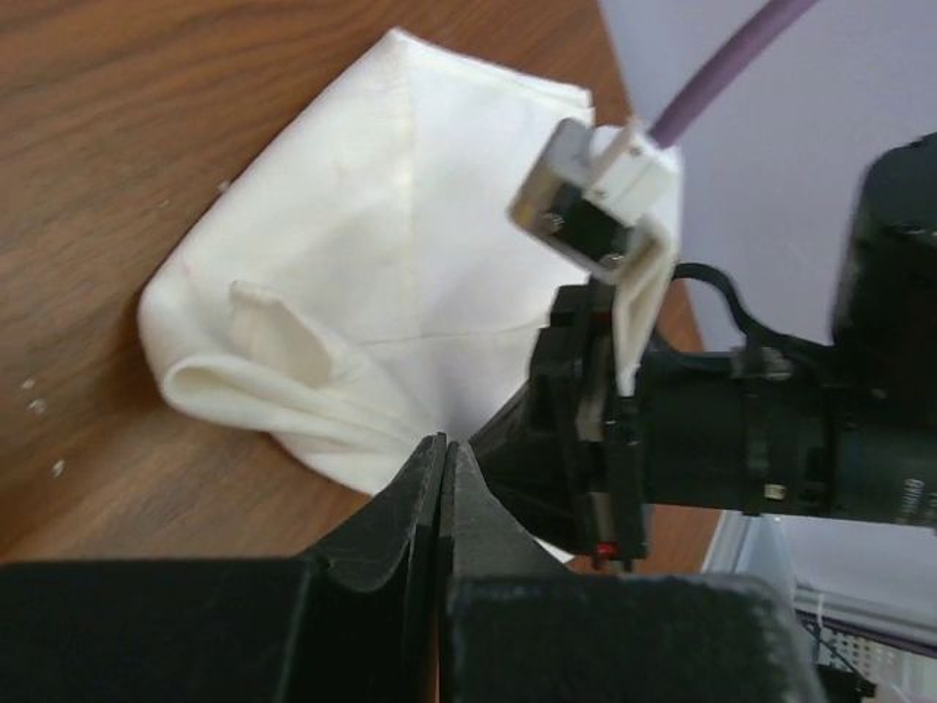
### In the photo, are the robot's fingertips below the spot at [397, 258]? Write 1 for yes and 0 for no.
1

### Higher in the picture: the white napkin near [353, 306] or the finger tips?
the white napkin near [353, 306]

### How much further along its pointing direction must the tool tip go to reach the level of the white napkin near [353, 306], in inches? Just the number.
3.9

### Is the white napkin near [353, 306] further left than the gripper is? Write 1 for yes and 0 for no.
1

